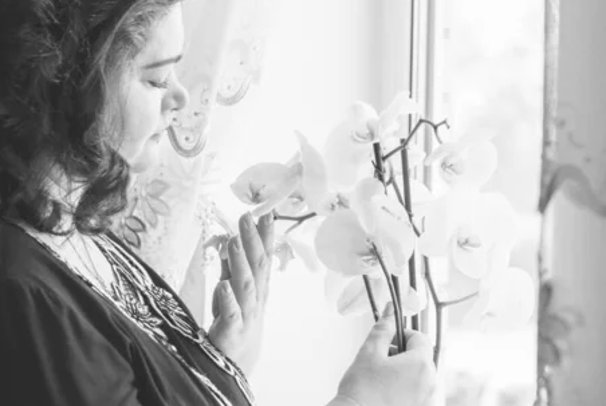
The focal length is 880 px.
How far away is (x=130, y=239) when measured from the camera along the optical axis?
1491 mm

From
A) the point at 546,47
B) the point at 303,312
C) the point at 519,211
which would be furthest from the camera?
the point at 303,312

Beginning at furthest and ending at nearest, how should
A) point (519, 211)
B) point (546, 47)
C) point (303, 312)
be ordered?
point (303, 312) > point (519, 211) > point (546, 47)

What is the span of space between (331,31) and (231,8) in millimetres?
271

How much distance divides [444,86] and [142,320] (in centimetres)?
77

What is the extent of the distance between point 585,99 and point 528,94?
606 millimetres

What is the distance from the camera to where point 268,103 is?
1.64m

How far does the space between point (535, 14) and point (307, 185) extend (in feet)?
2.03

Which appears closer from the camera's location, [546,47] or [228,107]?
[546,47]

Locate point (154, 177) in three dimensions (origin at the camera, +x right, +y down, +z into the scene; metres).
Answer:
(-0.25, -0.04, 1.48)

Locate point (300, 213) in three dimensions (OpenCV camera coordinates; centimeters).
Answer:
(0, 1, 104)

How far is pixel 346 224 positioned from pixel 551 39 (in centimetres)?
27

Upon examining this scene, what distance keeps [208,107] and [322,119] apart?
0.29 metres

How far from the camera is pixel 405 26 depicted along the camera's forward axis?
1.59m

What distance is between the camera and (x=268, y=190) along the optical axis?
99cm

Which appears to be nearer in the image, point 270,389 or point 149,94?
point 149,94

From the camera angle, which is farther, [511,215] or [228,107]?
[228,107]

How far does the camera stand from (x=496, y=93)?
4.69 feet

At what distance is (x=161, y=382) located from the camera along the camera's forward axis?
2.97 ft

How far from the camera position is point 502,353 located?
1.45 meters

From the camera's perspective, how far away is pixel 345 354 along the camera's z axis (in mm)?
1667

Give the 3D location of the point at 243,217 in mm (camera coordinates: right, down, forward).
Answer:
(-75, 19, 1110)

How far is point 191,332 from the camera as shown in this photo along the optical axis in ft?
3.49
